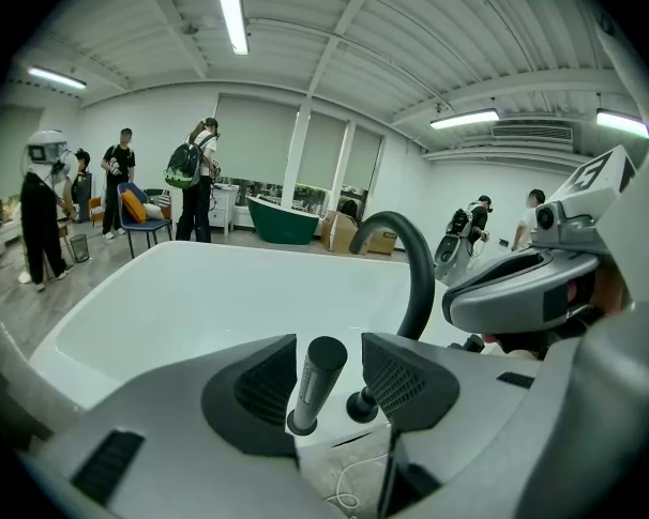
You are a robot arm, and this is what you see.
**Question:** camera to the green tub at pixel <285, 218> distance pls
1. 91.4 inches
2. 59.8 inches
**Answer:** 1

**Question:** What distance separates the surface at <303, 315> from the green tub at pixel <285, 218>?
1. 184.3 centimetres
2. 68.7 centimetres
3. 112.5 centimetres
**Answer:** 1

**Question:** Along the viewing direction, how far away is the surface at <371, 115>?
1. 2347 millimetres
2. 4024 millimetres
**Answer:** 1

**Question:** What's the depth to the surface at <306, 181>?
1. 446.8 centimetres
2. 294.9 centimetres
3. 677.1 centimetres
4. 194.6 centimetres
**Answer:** 2

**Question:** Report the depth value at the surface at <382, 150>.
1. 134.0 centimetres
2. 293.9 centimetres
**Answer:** 2

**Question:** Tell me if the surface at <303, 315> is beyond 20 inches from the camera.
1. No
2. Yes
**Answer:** 2

